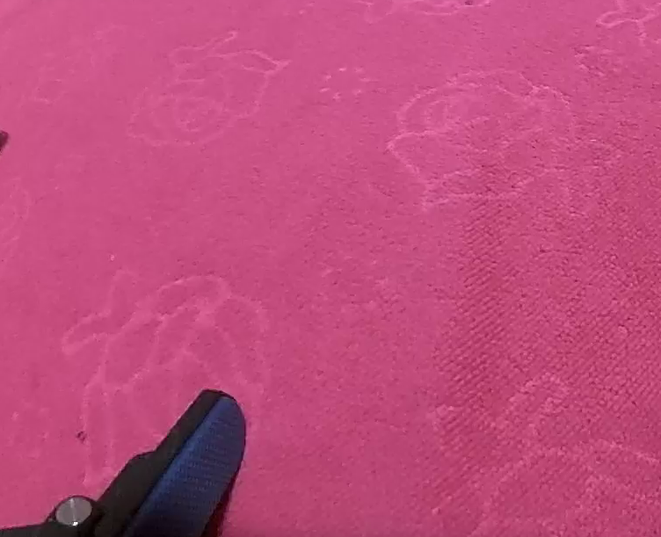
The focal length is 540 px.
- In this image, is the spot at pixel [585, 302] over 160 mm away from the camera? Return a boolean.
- False
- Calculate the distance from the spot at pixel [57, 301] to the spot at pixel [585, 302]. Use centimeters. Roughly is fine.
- 15 cm
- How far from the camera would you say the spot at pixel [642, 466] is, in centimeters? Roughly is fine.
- 9 cm
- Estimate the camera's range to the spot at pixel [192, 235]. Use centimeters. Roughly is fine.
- 16 cm
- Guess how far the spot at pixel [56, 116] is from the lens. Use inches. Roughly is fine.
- 8 in
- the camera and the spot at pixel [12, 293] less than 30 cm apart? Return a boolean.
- True
